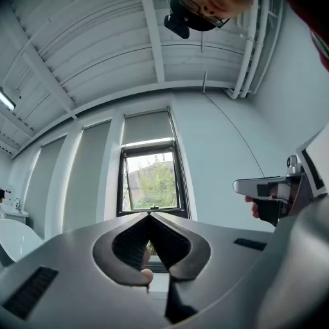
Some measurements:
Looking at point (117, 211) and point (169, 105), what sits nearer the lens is point (117, 211).
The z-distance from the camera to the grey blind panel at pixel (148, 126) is 4.4 ft.
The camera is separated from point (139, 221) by 0.3 ft.
